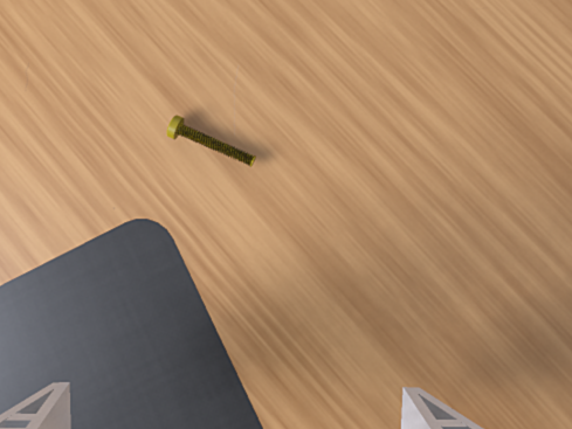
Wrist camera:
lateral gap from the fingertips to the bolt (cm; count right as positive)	-0.9
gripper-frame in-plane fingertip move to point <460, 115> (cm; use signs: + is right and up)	6.9, 7.6
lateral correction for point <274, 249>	right
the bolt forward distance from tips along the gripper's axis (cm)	3.8
